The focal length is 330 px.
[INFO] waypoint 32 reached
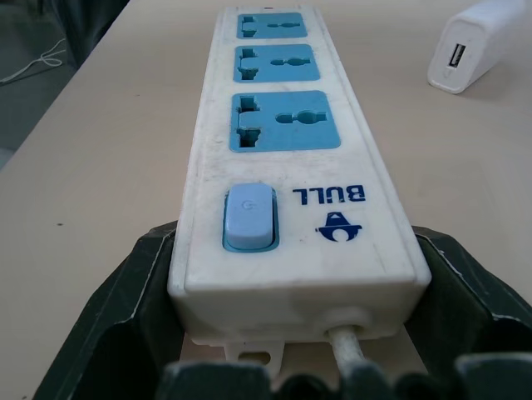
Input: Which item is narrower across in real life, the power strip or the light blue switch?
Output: the light blue switch
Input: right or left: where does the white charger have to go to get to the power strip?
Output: left
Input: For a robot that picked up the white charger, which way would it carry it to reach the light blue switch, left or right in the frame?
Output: left
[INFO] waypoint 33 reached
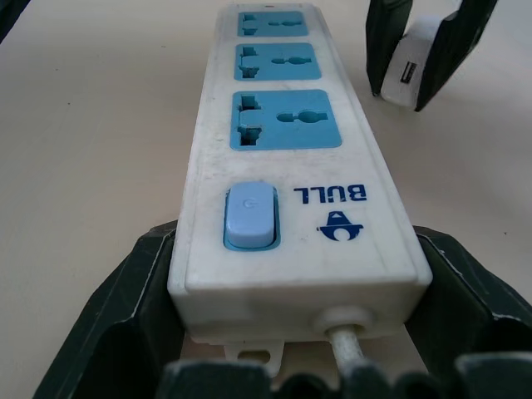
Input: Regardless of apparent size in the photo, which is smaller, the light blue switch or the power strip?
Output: the light blue switch
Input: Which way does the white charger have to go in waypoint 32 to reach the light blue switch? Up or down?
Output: down
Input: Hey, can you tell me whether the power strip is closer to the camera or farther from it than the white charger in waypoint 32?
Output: closer
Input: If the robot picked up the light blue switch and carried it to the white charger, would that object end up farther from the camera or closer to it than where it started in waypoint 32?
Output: farther
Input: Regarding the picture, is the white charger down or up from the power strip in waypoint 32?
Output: up
